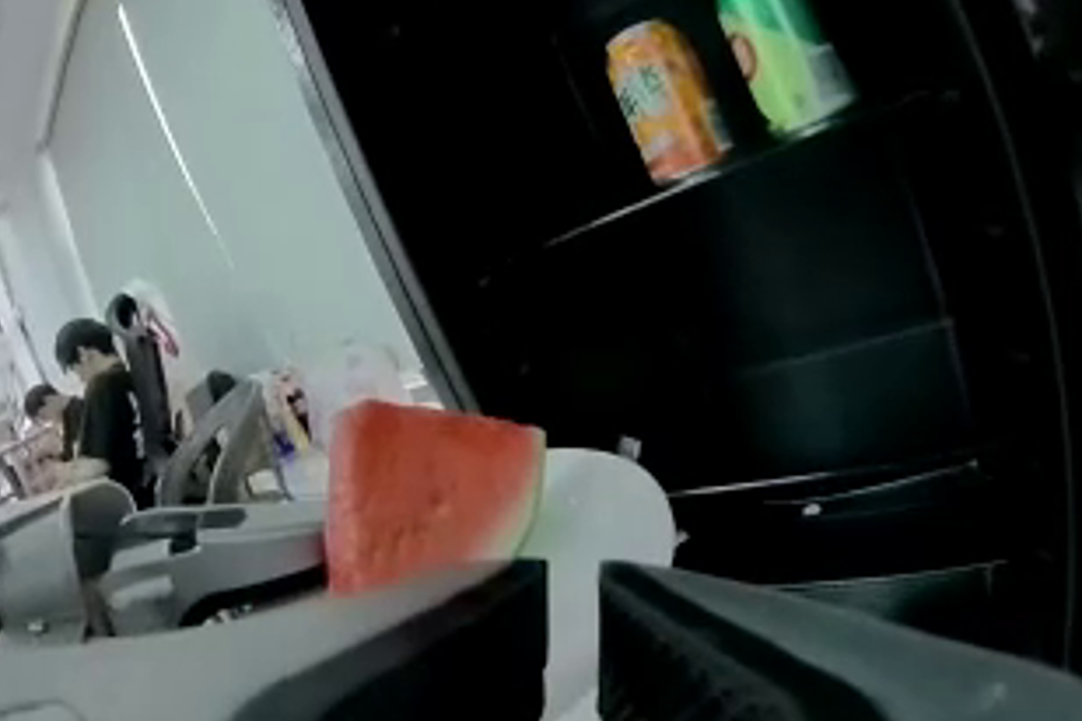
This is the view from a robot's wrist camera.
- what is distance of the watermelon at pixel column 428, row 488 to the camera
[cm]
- 15.6 cm
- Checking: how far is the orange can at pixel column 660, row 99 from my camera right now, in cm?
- 34.3 cm
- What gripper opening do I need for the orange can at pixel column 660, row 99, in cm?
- 6.3 cm
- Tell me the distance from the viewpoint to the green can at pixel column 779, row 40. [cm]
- 28.7 cm
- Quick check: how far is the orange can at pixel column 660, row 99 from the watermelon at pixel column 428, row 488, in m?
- 0.286 m
